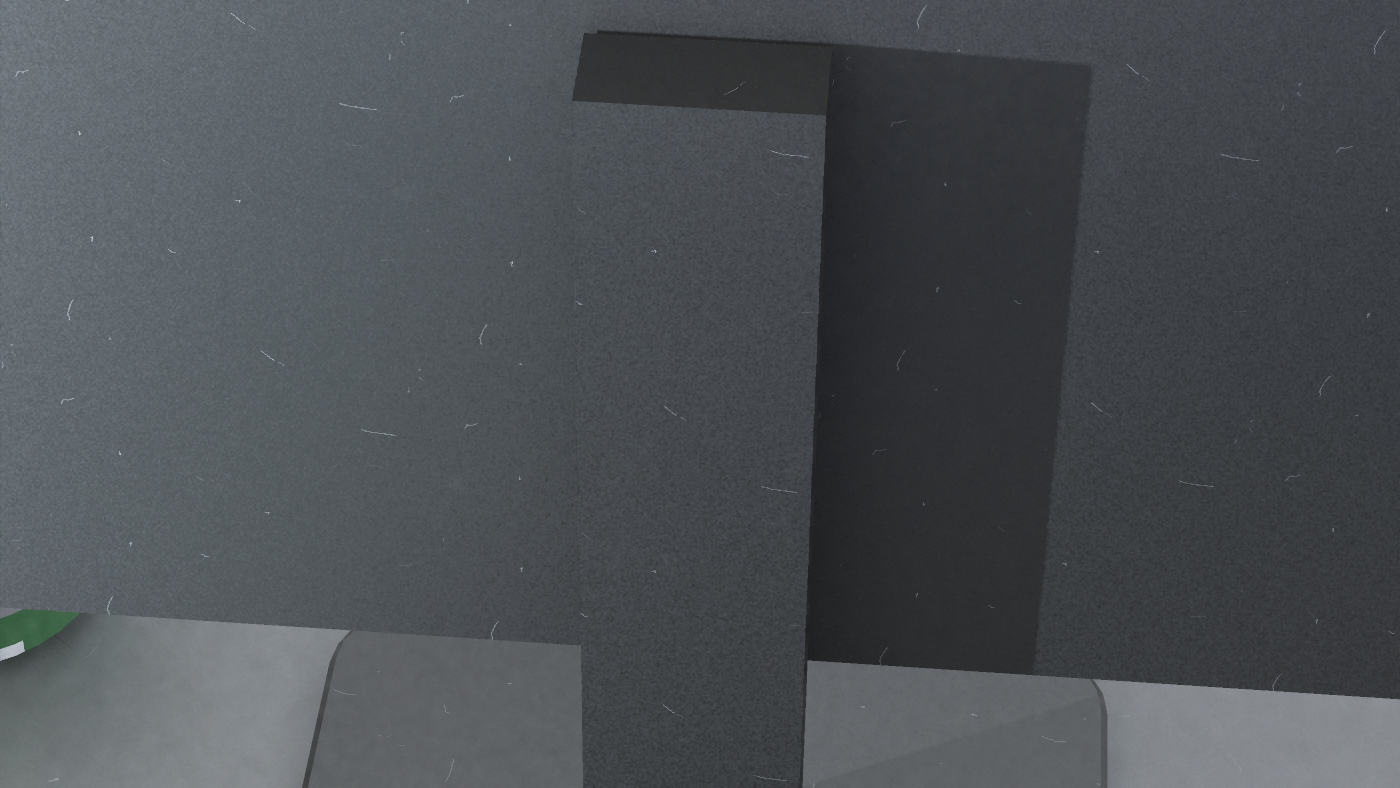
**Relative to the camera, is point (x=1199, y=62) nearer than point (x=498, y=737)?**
yes

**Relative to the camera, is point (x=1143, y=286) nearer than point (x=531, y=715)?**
yes

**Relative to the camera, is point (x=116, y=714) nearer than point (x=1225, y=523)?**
no

